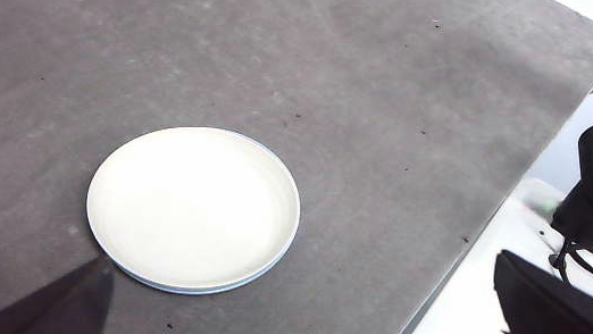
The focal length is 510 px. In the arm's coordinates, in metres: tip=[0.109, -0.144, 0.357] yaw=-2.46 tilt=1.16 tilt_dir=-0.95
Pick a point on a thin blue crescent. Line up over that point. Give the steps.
Thin blue crescent: at (275, 261)
Spot straight below the gripper: below the picture
Error right in the picture ≈ 0.013 m
Error up in the picture ≈ 0.214 m
Picture right, in the arm's axes = (cos(yaw), sin(yaw)) = (cos(-2.46), sin(-2.46)) = (-0.777, -0.630)
Picture up, in the arm's axes = (-sin(yaw), cos(yaw)) = (0.630, -0.777)
Move = error right × picture right + error up × picture up = 0.013 × (-0.777, -0.630) + 0.214 × (0.630, -0.777) = (0.125, -0.174) m
Target = tip + move = (0.109, -0.144) + (0.125, -0.174) = (0.234, -0.318) m
Length of the move = √(0.125² + (-0.174)²) = 0.214 m
Lined up before moving (within 0.02 m)? 0.214 ≥ 0.02, so no
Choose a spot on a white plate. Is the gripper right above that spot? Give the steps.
White plate: at (192, 207)
Spot straight below the gripper: below the picture
Error right in the picture ≈ -0.076 m
Error up in the picture ≈ 0.270 m
Picture right, in the arm's axes = (cos(yaw), sin(yaw)) = (cos(-2.46), sin(-2.46)) = (-0.777, -0.630)
Picture up, in the arm's axes = (-sin(yaw), cos(yaw)) = (0.630, -0.777)
Move = error right × picture right + error up × picture up = -0.076 × (-0.777, -0.630) + 0.270 × (0.630, -0.777) = (0.229, -0.162) m
Target = tip + move = (0.109, -0.144) + (0.229, -0.162) = (0.338, -0.306) m
Length of the move = √(0.229² + (-0.162)²) = 0.281 m
Lined up (within 0.02 m)? 0.281 ≥ 0.02, so no
